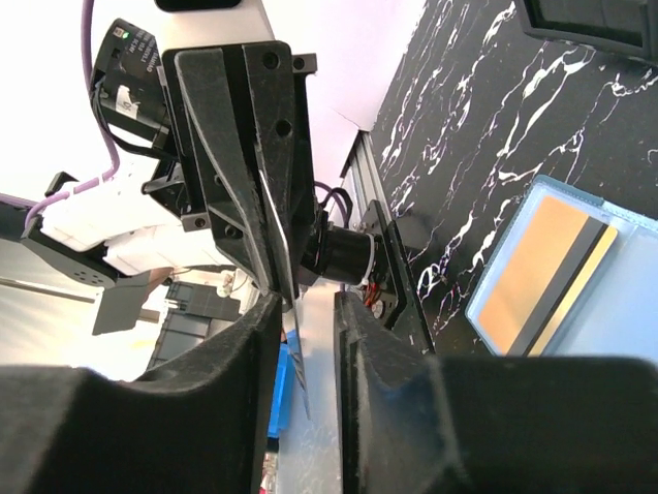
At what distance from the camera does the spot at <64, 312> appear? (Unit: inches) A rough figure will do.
102 in
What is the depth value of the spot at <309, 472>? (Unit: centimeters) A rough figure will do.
53 cm
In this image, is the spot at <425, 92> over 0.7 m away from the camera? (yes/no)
No
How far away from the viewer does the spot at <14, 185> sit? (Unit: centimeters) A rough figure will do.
74 cm
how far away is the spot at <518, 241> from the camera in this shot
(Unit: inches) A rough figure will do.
9 in
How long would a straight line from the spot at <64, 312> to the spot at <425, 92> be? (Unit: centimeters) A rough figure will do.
286 cm
